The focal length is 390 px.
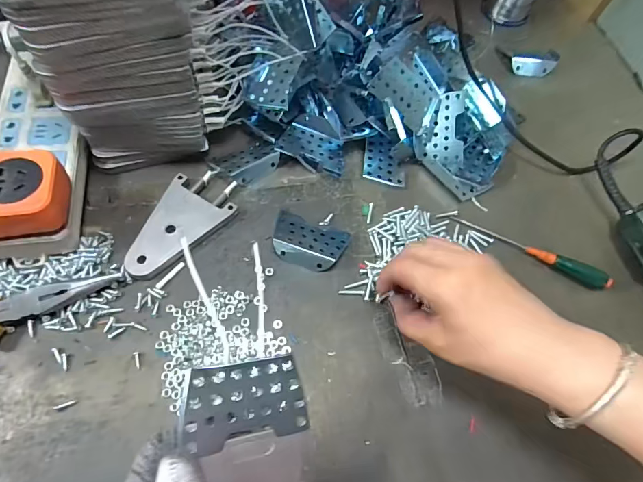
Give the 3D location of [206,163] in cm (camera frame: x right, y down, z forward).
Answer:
(-11.9, -8.0, 39.9)

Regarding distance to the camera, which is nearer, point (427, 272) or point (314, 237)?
point (427, 272)

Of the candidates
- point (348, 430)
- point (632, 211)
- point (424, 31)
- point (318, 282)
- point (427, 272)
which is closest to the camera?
point (427, 272)

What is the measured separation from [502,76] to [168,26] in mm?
422

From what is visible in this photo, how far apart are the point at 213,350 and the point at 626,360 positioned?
275mm

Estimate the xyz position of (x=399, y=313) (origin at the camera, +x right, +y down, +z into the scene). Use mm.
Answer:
(60, 57, 305)

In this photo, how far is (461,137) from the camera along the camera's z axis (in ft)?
1.415

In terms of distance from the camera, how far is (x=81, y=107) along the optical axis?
310 millimetres

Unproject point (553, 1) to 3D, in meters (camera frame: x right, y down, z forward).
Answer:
(0.355, -0.368, 0.610)

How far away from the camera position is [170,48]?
11.36 inches

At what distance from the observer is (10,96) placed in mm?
370

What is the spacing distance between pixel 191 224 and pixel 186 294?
6.3 centimetres

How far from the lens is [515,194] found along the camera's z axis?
0.428 meters

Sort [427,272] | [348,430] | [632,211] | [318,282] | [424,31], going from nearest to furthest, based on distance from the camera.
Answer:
[427,272] → [348,430] → [318,282] → [632,211] → [424,31]

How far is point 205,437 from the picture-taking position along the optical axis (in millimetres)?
197

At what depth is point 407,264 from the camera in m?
0.277

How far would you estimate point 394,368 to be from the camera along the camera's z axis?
1.061 feet

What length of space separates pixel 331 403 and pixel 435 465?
90 mm

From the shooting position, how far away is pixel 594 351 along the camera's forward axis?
9.48 inches

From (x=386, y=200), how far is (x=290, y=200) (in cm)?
9.7

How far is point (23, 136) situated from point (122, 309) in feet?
0.619

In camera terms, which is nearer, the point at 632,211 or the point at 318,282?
the point at 318,282

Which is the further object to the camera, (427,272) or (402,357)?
(402,357)
